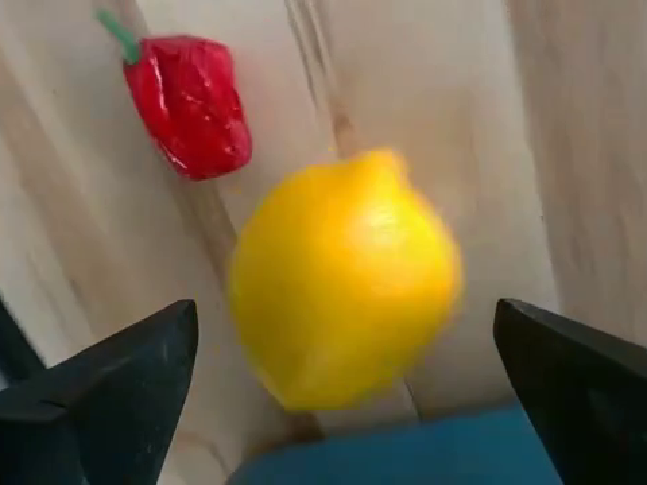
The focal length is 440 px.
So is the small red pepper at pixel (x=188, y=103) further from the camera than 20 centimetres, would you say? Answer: no
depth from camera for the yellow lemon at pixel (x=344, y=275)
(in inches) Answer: 3.8 inches
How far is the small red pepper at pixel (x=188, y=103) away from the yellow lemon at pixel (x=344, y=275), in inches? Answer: 2.2 inches
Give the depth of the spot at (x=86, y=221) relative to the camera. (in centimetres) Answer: 13.8 centimetres
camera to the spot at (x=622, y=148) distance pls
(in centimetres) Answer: 11.5 centimetres
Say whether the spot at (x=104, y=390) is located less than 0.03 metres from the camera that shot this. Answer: no
